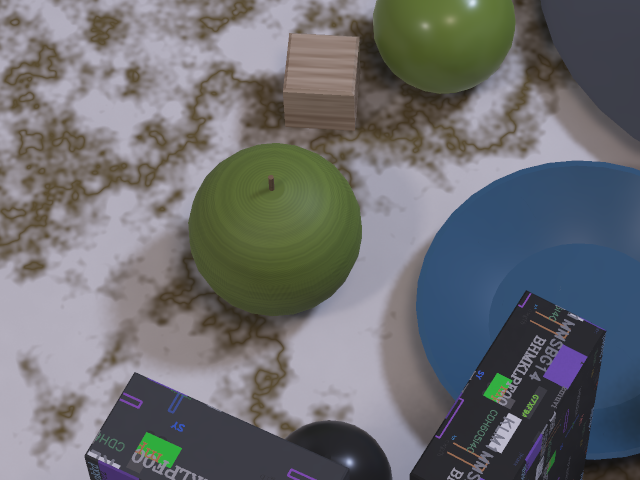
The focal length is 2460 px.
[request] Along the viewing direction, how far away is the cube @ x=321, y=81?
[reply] 1201 millimeters.
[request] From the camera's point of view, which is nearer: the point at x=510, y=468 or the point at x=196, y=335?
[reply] The point at x=510, y=468.
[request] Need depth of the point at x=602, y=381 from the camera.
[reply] 1151 millimeters.
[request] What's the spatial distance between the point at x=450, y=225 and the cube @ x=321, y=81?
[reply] 98 millimeters.
